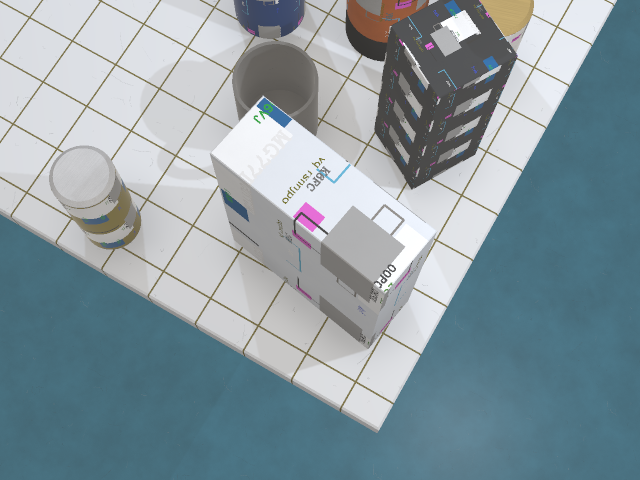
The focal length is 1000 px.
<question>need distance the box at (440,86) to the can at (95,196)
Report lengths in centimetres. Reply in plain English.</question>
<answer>That's roughly 28.4 cm.</answer>
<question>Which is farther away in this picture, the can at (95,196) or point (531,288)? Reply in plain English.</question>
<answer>Point (531,288) is more distant.</answer>
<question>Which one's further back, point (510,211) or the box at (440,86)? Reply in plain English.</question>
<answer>Point (510,211) is more distant.</answer>
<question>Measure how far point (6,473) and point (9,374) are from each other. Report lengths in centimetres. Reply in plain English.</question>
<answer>They're about 15.6 cm apart.</answer>
